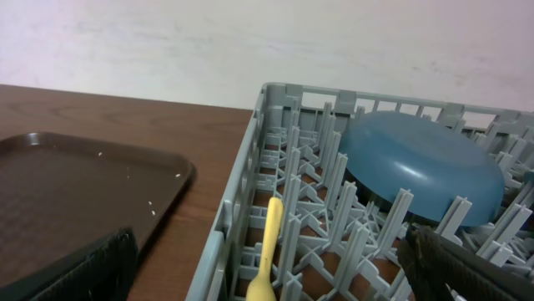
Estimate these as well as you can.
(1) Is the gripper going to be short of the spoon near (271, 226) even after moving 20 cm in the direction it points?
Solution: No
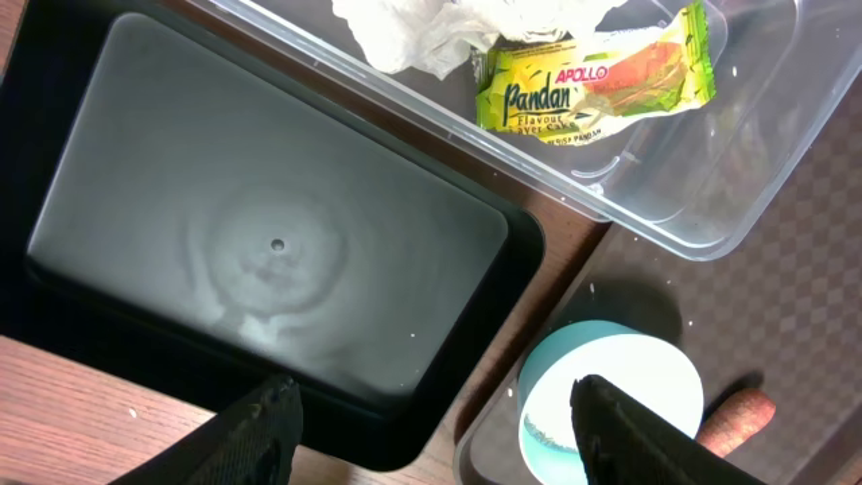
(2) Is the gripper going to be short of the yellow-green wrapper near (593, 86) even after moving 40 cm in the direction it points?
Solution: No
